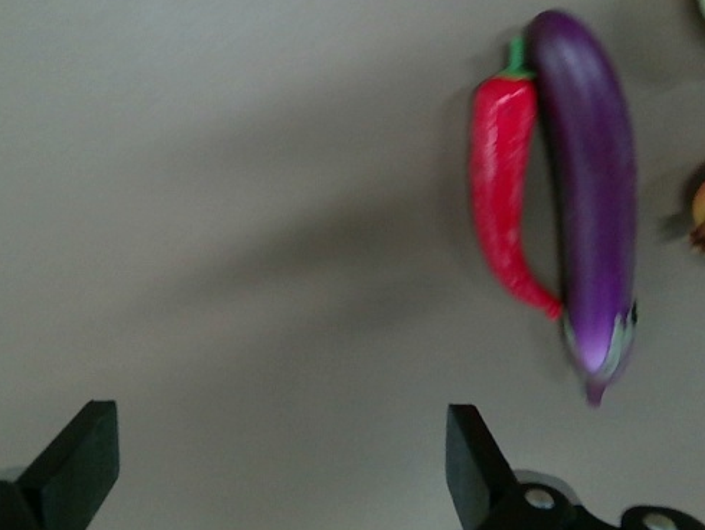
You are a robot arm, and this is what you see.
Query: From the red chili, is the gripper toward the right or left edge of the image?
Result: left
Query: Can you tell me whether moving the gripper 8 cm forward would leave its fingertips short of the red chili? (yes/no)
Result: Yes
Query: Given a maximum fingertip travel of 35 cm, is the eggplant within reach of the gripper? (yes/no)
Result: Yes
